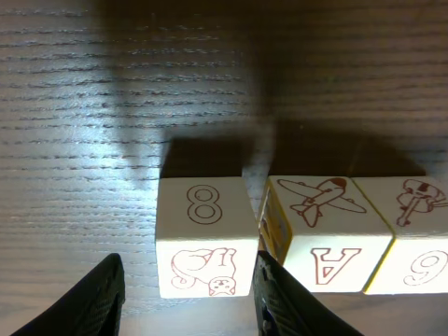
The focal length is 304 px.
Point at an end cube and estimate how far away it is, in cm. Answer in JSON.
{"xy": [429, 234], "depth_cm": 8.8}
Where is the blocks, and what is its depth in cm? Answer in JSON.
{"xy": [204, 237], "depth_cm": 8.5}
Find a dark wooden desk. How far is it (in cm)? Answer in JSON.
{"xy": [28, 112], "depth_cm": 9.4}
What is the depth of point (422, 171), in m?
0.110
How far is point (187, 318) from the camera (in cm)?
16.2
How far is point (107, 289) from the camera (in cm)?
7.6
